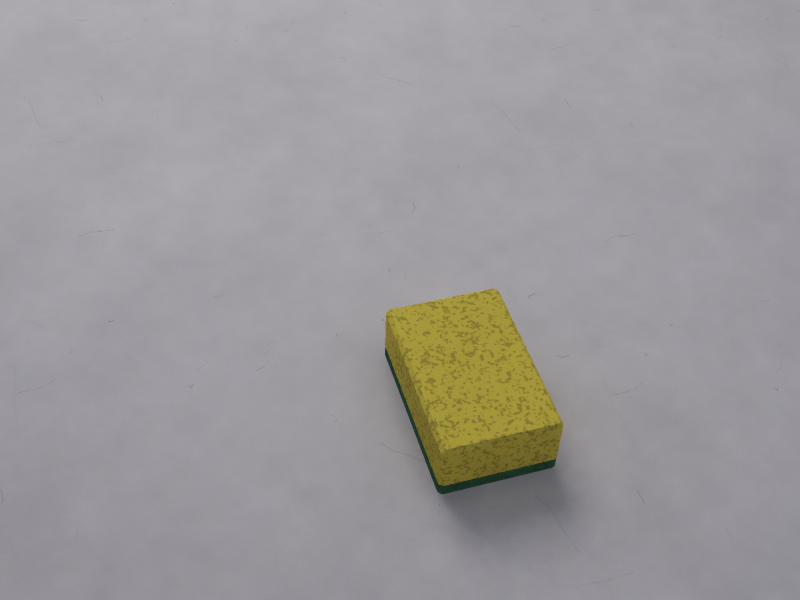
Query: distance from camera to the spot at column 687, row 275?
Result: approximately 66.6cm
Query: How far is the spot at column 414, row 354 from me, looking through this camera?
Result: approximately 57.5cm
Query: Can you measure the sponge seen at column 471, row 390 to the spot at column 515, row 166?
Result: approximately 21.1cm
